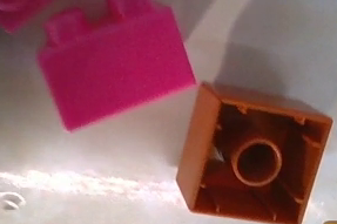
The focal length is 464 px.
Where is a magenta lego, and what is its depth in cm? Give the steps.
Pixel: (115, 57)
Edge pixels: (45, 79), (178, 30)
Size in pixels = √((178 − 45)² + (79 − 30)²) = 142 px
Physical size ≈ 3.1 cm
Distance = focal length × physical size ÷ size in pixels = 464 × 3.1 ÷ 142 = 10.1 cm
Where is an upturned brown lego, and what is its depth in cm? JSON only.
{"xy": [255, 155], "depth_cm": 13.0}
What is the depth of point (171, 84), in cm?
10.3
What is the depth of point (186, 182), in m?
0.127
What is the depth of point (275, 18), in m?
0.135
